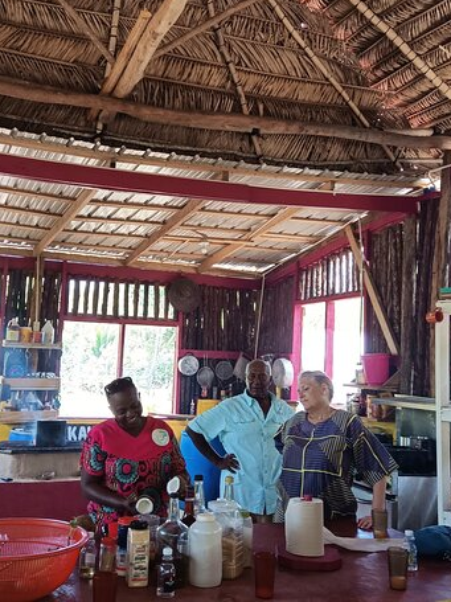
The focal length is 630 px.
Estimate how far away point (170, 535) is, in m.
2.521
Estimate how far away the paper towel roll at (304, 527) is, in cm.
276.6
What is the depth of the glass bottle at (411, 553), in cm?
287.7
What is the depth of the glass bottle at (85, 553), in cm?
258.0
